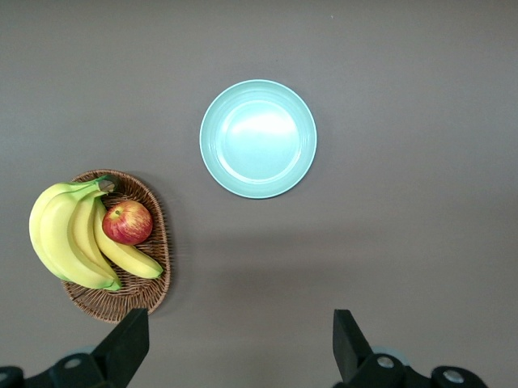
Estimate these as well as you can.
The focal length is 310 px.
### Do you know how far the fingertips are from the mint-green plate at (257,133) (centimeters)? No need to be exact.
Approx. 41 cm

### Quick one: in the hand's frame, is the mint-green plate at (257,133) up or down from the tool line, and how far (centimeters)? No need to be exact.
Up: 14 cm

